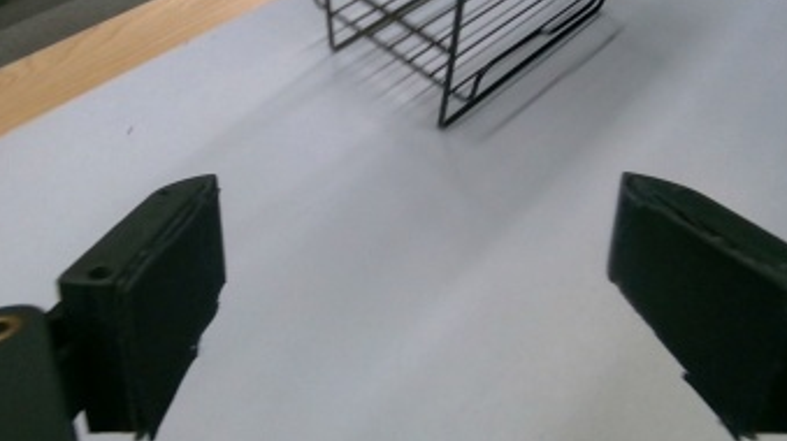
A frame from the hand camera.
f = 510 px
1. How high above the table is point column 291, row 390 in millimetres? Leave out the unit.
0
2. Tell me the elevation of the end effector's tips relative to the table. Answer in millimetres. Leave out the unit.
147
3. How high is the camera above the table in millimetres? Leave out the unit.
242
